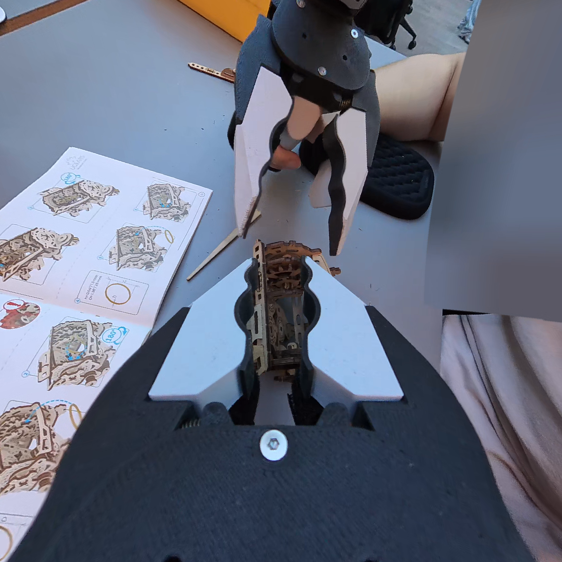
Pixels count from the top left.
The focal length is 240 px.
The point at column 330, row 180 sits 17.4 cm from the camera.
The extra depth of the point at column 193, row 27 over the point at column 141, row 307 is 18.3 cm.
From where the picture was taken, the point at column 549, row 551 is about 22.8 cm away.
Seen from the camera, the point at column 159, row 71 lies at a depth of 30.8 cm.
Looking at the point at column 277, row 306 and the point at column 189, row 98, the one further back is the point at column 189, row 98.
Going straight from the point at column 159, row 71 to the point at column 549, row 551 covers 68.4 cm.
